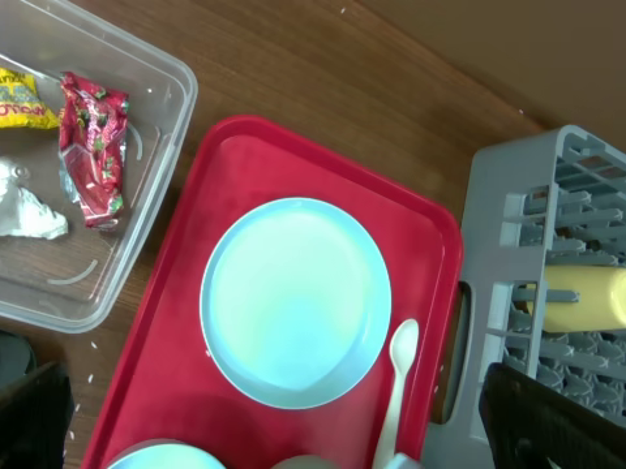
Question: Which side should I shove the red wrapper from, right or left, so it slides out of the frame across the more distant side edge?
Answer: Left.

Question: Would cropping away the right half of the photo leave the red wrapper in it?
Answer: Yes.

